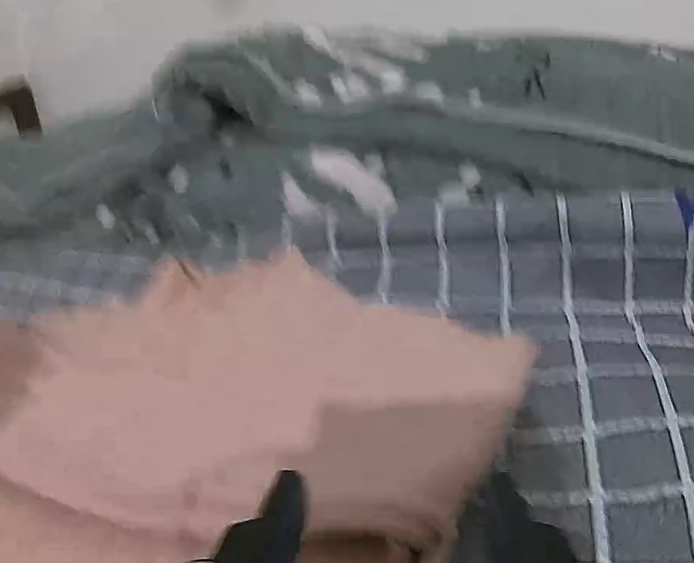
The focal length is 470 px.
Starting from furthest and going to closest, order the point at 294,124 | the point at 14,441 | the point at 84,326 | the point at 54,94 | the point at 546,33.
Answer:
1. the point at 54,94
2. the point at 546,33
3. the point at 294,124
4. the point at 84,326
5. the point at 14,441

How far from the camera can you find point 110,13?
0.81m

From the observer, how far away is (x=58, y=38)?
87.7 cm

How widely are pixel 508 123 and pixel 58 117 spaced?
1.13 metres

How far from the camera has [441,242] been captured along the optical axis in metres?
0.33

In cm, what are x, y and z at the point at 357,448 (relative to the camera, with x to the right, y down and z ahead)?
(0.4, 7.3, 19.8)

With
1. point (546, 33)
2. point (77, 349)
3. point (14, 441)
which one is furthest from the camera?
point (546, 33)

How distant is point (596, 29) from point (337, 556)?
0.70m

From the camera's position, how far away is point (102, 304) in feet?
1.27

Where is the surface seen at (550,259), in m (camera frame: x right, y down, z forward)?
(0.131, -0.017, 0.290)

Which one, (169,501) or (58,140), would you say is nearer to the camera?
(169,501)

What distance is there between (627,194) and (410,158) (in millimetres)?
164

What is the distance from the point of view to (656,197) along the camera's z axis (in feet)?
0.83

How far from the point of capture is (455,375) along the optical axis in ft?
0.76

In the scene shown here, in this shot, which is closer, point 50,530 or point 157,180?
point 50,530

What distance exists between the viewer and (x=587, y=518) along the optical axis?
15.1 cm

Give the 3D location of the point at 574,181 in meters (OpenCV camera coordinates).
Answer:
(0.154, -0.074, 0.298)

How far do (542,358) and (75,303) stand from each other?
395mm

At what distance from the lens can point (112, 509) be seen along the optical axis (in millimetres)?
183

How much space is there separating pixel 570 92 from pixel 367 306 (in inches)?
9.43

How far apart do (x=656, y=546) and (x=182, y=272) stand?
0.36m

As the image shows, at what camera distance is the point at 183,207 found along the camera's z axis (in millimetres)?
425

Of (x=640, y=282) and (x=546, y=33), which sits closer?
(x=640, y=282)
